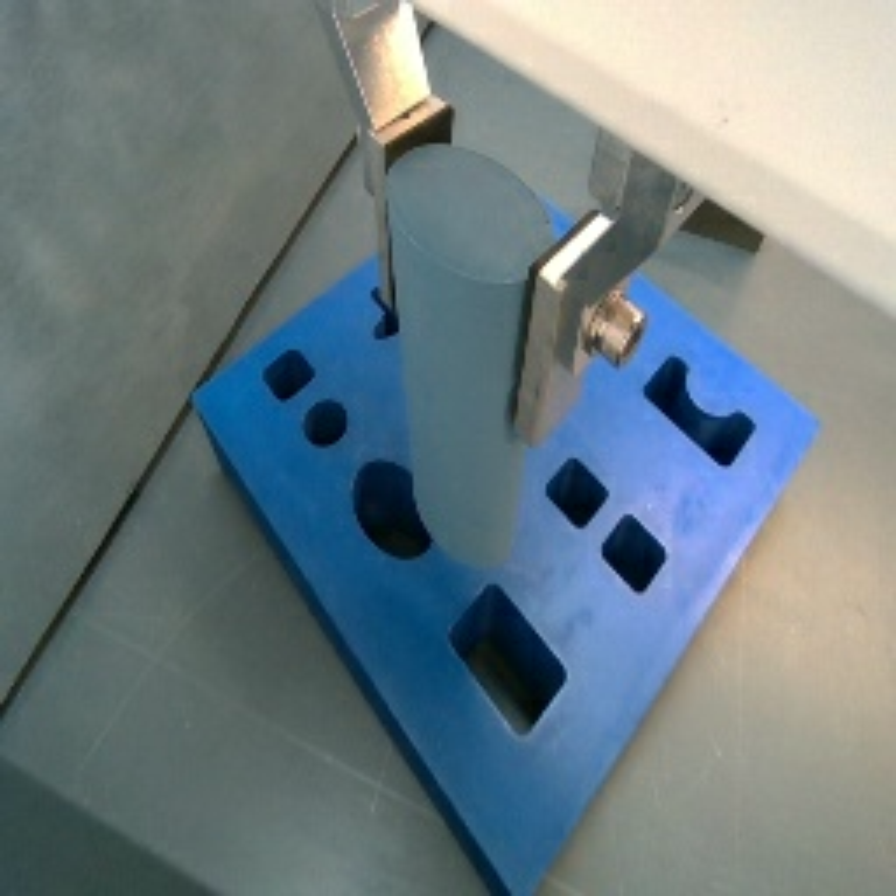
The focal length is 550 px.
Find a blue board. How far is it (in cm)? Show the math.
Position in the image: (516, 687)
Opposite edges: (340, 647), (761, 376)
Size in the image = √((761 - 340)² + (647 - 376)²) = 501 px
Real size ≈ 23.8 cm
Distance = focal length · real size / size in the image = 550 · 23.8 / 501 = 26.1 cm
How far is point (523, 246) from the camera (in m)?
0.113
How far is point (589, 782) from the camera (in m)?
0.202
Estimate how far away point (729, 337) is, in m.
0.371
